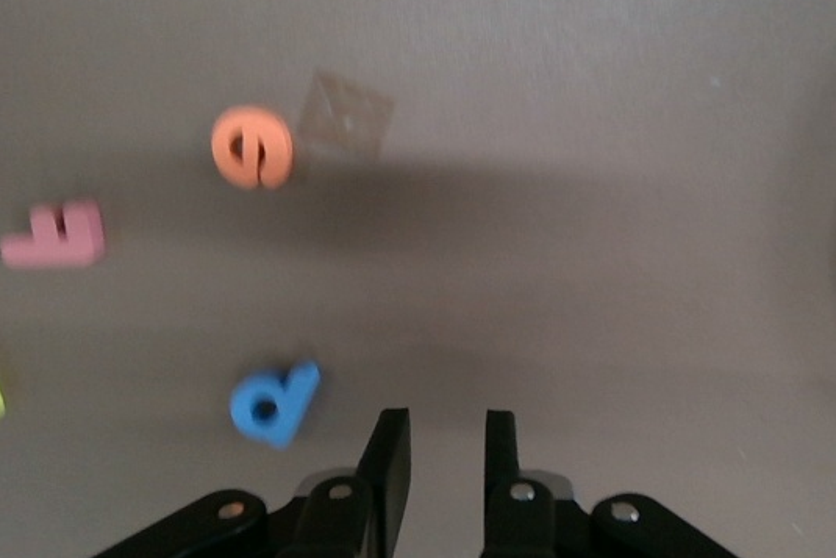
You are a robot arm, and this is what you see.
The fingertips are 6.9 centimeters off the table.
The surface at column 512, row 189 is 0.0 centimeters above the table.
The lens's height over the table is 21.6 centimeters.
